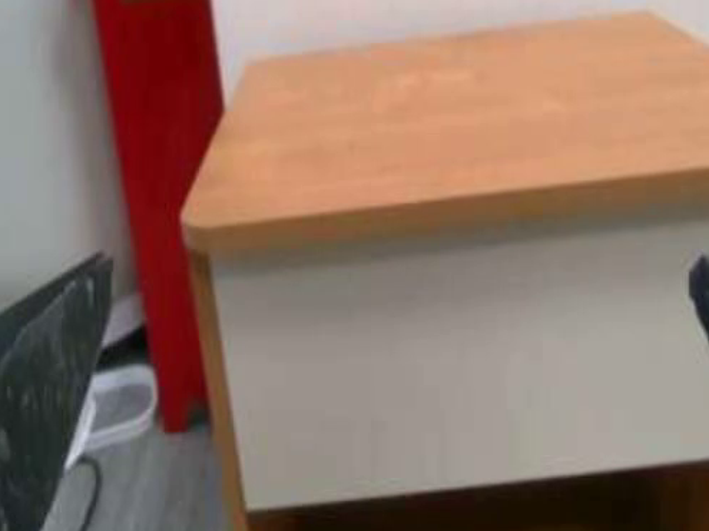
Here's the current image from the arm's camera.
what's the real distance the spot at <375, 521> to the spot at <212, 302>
16.1 in
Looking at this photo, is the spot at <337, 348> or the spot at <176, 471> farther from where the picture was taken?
The spot at <176, 471>
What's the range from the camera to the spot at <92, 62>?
38.8 in
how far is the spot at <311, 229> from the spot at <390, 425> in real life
4.7 in
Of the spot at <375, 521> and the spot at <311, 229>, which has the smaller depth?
The spot at <311, 229>
